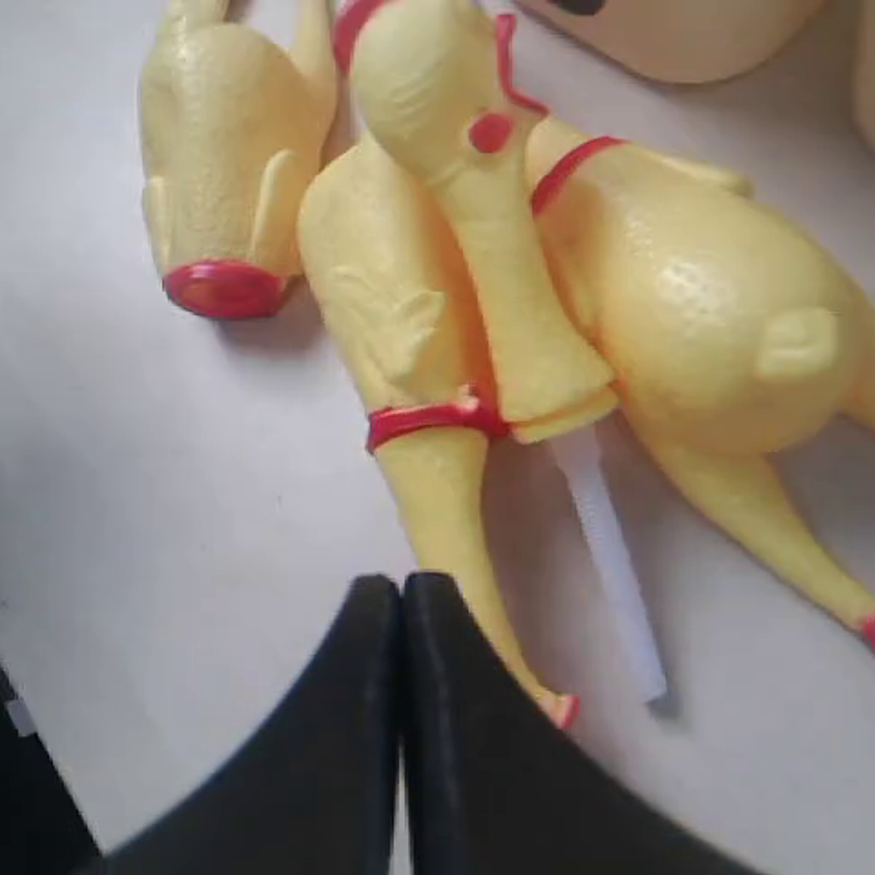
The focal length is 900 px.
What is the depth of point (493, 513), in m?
0.355
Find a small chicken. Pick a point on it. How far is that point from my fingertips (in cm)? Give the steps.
Where the fingertips would meet: at (398, 637), depth: about 12.0 cm
Small chicken: at (236, 108), depth: about 37.3 cm
Forward = object depth - fingertip depth = 37.3 - 12.0 = 25.3 cm
Right of the fingertips: about -6.8 cm
Down from the fingertips: about -15.2 cm
Distance = sqrt(forward^2 + right^2 + down^2) = sqrt(25.3^2 + (-6.8)^2 + (-15.2)^2) = 30.3 cm
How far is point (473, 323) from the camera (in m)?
0.335
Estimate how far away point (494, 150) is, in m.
0.294
